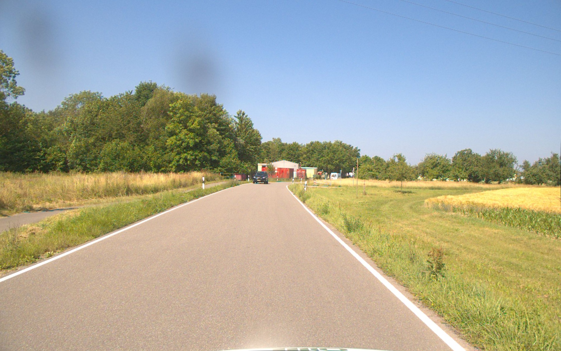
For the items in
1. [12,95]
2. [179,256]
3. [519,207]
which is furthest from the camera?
[12,95]

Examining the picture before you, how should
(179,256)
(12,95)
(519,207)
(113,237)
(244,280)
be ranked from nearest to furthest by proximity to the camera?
(244,280)
(179,256)
(113,237)
(519,207)
(12,95)

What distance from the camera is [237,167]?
78.3 metres

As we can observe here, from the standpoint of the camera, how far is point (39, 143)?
65.0m

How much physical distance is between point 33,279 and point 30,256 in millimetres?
1936

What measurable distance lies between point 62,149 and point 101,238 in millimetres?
62816

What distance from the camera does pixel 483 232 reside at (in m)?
19.2

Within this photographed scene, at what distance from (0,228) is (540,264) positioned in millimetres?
15898

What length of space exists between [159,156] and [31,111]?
713 inches

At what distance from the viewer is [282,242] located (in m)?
10.5

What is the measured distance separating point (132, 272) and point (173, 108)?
235 feet

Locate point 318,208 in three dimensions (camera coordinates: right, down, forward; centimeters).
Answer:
(126, 129, 1780)

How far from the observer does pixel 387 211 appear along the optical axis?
30594mm

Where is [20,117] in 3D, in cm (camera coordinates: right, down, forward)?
(-3725, -737, 6642)

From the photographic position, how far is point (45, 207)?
22.0 m

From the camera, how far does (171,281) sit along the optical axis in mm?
6597

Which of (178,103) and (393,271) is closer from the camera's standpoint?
(393,271)

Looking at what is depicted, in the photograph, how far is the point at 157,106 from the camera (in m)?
78.4

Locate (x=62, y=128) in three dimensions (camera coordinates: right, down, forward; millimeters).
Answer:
(-35282, -6599, 74763)

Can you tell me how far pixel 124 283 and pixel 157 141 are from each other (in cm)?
7408

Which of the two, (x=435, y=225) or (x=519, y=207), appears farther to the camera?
(x=519, y=207)

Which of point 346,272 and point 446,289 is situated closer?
point 446,289

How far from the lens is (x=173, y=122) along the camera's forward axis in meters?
76.5
